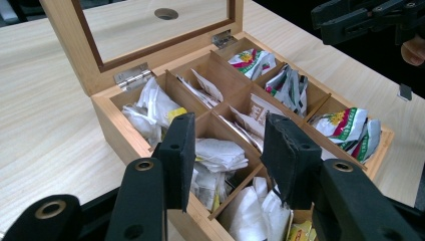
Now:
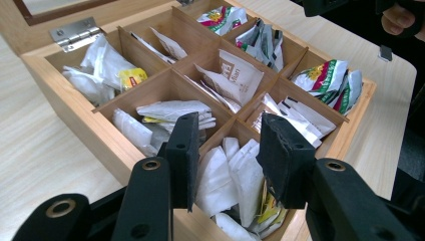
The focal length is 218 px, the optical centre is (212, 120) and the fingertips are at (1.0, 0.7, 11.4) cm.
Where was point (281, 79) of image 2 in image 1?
[305, 125]
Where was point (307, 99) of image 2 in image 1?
[327, 145]
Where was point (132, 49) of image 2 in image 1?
[176, 90]
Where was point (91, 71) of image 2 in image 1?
[146, 112]
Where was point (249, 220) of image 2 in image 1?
out of view
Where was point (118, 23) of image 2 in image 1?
[166, 67]
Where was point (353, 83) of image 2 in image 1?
[372, 131]
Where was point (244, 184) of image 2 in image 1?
[273, 224]
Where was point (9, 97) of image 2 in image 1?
[69, 121]
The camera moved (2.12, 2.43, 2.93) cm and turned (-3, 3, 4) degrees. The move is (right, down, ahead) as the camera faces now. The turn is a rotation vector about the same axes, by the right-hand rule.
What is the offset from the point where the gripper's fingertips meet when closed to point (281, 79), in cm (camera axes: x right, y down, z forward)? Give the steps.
In image 1: (305, 125)
Lens distortion: small
Corrected for the turn = (305, 125) rotated by (3, -3, -4) degrees = (292, 108)
Parallax in y = 108 − 79 = 29 px
Pixels from centre = 108 − 120 = -12 px
Depth = (focal length × move down − pixels from centre × move ahead) / parallax = (218 × 2.43 − (-12) × 2.93) / 29 = (529.74 − (-35.16)) / 29 = 564.9 / 29 = 19.5 cm
Right of the camera = (x − centre x) × depth / focal length = (281 − 212) × 19.5 / 218 = 6.2 cm
Down from the camera = (y − centre y) × depth / focal length = (79 − 120) × 19.5 / 218 = -3.7 cm
From the fingertips = (right, down, depth) − fingertips = (6.2, -3.7, 19.5) − (1.0, 0.7, 11.4) = (5.2, -4.4, 8.1) cm
Would closing now pinch that exact spot? no
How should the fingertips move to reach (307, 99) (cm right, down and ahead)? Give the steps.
In image 1: (327, 145)
Lens distortion: small
Corrected for the turn = (327, 145) rotated by (3, -3, -4) degrees = (313, 126)
Parallax in y = 126 − 99 = 27 px
Pixels from centre = 126 − 120 = 6 px
Depth = (focal length × move down − pixels from centre × move ahead) / parallax = (218 × 2.43 − 6 × 2.93) / 27 = (529.74 − 17.58) / 27 = 512.16 / 27 = 19.0 cm
Right of the camera = (x − centre x) × depth / focal length = (307 − 212) × 19.0 / 218 = 8.3 cm
Down from the camera = (y − centre y) × depth / focal length = (99 − 120) × 19.0 / 218 = -1.8 cm
From the fingertips = (right, down, depth) − fingertips = (8.3, -1.8, 19.0) − (1.0, 0.7, 11.4) = (7.3, -2.5, 7.6) cm
Would closing now pinch that exact spot? no
